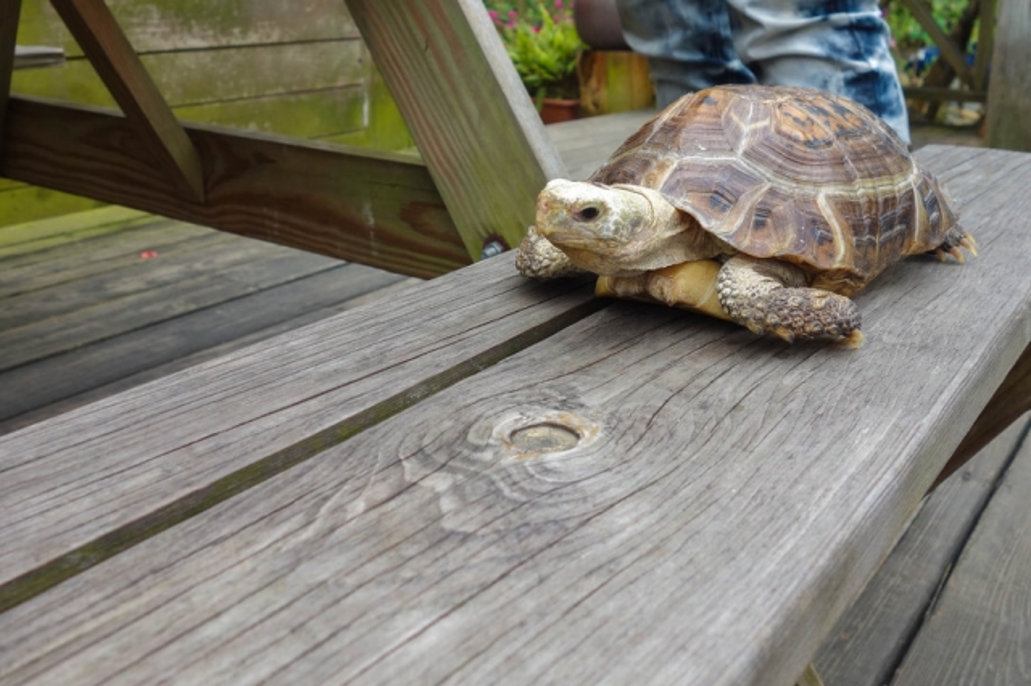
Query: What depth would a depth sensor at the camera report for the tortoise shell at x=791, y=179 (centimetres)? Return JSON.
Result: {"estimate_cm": 74.4}
